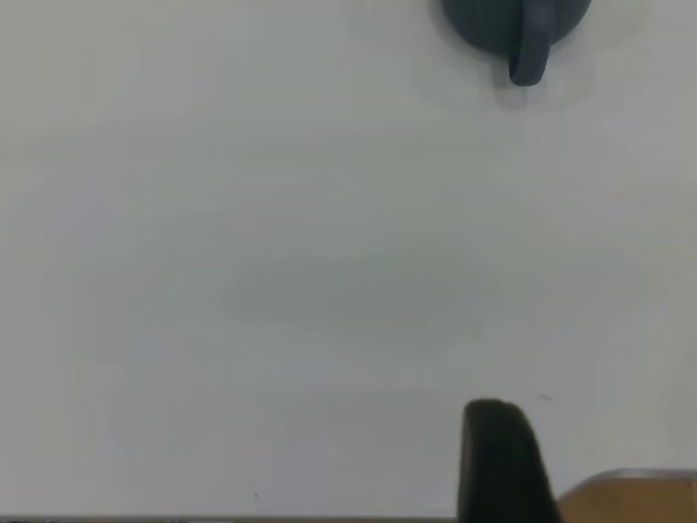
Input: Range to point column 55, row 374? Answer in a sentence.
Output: The depth is 0.486 metres.
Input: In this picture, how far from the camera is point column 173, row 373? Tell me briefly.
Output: Approximately 0.486 metres.
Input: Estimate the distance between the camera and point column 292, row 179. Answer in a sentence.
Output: It's about 0.532 metres away.
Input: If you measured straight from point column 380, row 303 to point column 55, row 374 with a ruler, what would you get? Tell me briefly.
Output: roughly 0.178 metres
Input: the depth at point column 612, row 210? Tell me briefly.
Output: Roughly 0.520 metres.
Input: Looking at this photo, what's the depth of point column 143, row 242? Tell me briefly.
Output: Somewhere near 0.517 metres.
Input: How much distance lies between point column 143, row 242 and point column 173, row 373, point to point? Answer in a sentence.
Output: It comes to 0.081 metres.
